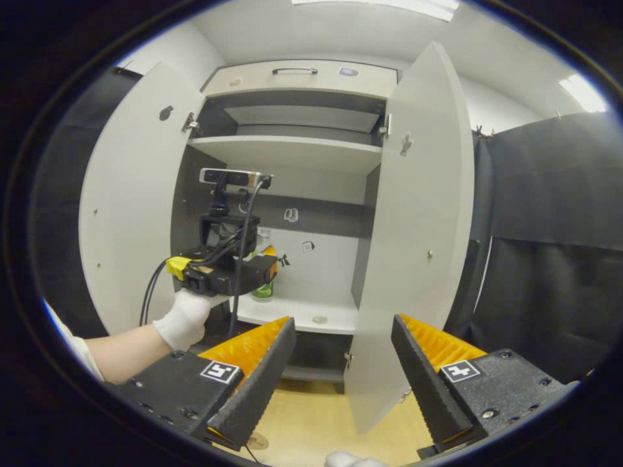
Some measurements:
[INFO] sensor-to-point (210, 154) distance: 51.3 cm
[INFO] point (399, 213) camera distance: 28.2 cm
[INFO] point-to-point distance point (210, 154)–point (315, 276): 54.4 cm
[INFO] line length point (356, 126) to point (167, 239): 66.9 cm
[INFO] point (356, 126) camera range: 59.7 cm
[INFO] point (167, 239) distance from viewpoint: 40.5 cm
